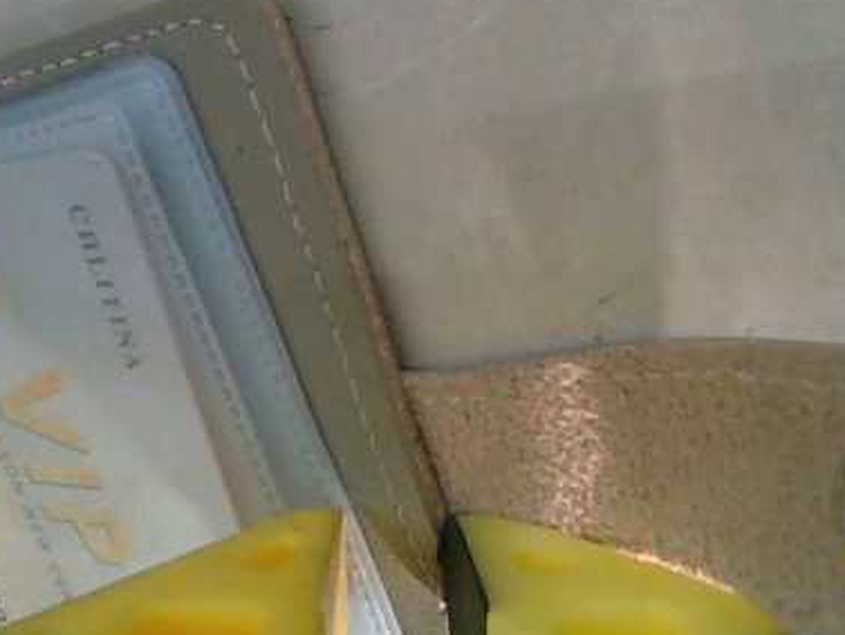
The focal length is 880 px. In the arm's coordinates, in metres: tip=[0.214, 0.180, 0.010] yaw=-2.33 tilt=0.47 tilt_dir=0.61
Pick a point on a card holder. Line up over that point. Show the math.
Card holder: pixel (272, 160)
Spot straight below the gripper: (404, 553)
Offset right in the image ≈ -0.012 m
Offset up in the image ≈ 0.043 m
Image right, in the arm's axes = (cos(yaw), sin(yaw)) = (cos(-2.33), sin(-2.33)) = (-0.688, -0.725)
Image up, in the arm's axes = (-sin(yaw), cos(yaw)) = (0.725, -0.688)
Move = offset right · image right + offset up · image up = -0.012 · (-0.688, -0.725) + 0.043 · (0.725, -0.688) = (0.039, -0.021) m
Target = tip + move = (0.214, 0.180) + (0.039, -0.021) = (0.253, 0.159) m
Distance to move = √(0.039² + (-0.021)²) = 0.044 m
Lined up to begin with (within 0.02 m)? 0.044 ≥ 0.02, so no
